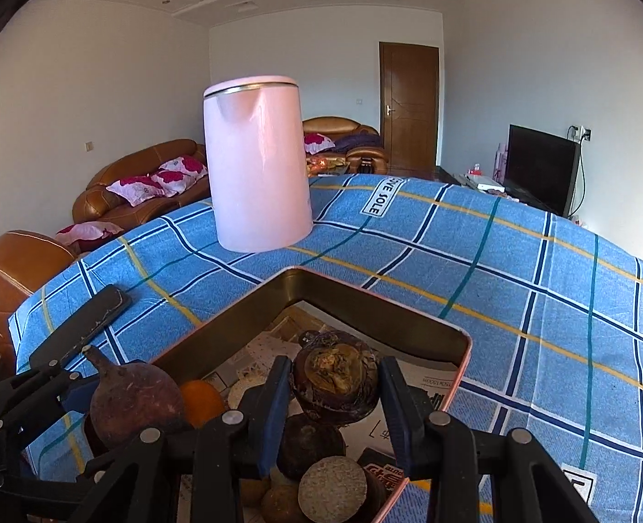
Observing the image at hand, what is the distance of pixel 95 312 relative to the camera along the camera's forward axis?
0.242 metres

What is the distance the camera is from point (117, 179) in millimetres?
1919

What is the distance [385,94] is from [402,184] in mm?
4054

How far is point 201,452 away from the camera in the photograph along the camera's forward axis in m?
0.057

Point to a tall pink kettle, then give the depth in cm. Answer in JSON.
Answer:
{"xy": [259, 163], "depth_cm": 30.6}

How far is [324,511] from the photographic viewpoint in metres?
0.081

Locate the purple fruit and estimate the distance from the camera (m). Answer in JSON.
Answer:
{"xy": [135, 402], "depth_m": 0.086}

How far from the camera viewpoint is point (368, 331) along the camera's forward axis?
207 millimetres

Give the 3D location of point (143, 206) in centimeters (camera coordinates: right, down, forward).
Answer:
(-127.8, -42.8, 171.1)

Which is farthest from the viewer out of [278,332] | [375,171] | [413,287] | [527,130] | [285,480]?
[375,171]

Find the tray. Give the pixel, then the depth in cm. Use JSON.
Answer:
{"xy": [376, 308], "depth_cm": 18.9}

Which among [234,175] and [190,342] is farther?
[234,175]

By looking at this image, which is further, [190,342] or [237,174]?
[237,174]

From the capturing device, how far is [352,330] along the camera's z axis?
215mm

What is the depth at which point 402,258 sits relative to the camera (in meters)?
0.313

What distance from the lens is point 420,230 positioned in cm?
34.2

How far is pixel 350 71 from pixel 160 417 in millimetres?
4390

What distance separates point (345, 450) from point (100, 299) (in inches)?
12.56

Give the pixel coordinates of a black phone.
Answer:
(82,328)

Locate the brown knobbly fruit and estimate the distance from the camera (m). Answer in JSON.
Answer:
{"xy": [337, 388], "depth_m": 0.098}

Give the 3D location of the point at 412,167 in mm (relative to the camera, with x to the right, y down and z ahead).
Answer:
(1404, -1500, 4104)

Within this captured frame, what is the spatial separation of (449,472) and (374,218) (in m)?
0.352
